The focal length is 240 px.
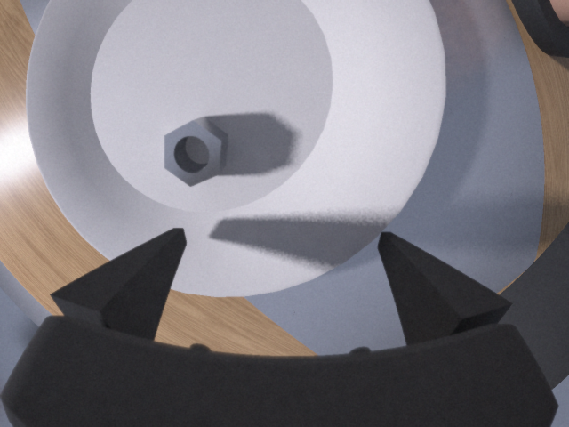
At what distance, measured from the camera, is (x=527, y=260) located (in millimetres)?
154

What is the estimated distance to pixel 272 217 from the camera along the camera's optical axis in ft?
0.388

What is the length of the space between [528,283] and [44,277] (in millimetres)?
726

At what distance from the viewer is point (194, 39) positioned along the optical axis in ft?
0.262

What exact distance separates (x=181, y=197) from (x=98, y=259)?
10.8 cm

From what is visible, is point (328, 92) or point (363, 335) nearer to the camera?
point (328, 92)

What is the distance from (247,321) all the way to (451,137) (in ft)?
0.616

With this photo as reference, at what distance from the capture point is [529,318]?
0.223 meters

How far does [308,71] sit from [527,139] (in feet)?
0.525

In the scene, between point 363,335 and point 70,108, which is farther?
point 363,335

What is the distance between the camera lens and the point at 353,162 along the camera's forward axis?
10.2 centimetres

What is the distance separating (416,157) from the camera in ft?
0.299

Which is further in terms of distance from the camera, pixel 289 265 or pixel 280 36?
pixel 289 265

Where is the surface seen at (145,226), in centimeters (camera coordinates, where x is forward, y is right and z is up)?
(11.9, -7.9, -0.7)

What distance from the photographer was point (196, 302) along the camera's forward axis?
0.536 ft

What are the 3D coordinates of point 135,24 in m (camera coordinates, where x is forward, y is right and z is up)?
(0.072, -0.071, 0.090)

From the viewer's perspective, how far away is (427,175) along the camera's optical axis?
0.378ft
